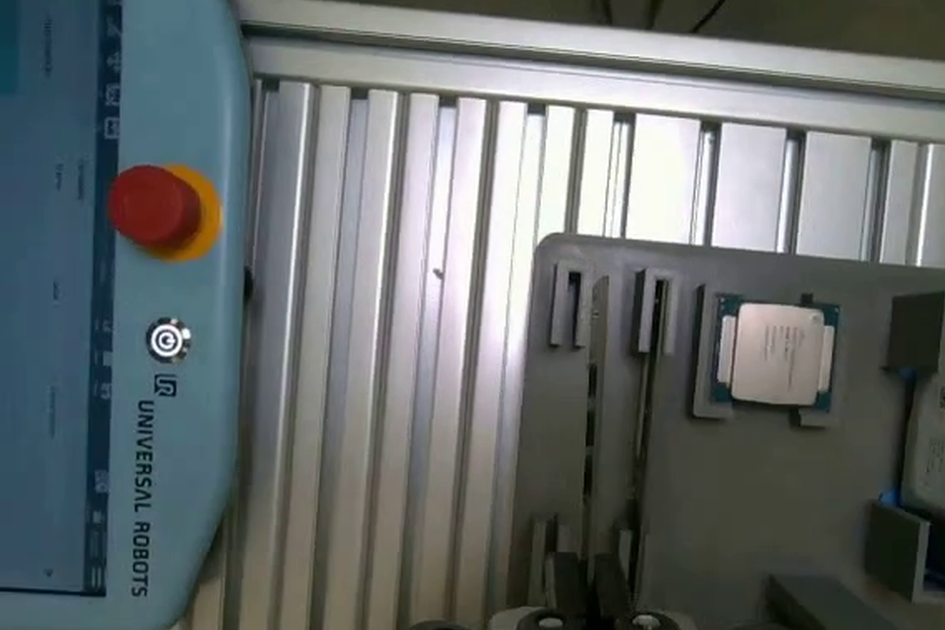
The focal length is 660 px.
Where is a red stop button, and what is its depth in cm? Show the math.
Location: (153, 206)
Edge pixels: (154, 167), (154, 246)
Span in pixels = 246 - 167 = 79 px
Physical span: about 2.8 cm
Depth = focal length * physical span / span in pixels = 660 * 2.8 / 79 = 23.4 cm
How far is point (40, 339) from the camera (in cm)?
26.0
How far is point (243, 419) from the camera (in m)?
0.297
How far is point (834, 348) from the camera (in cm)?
28.2
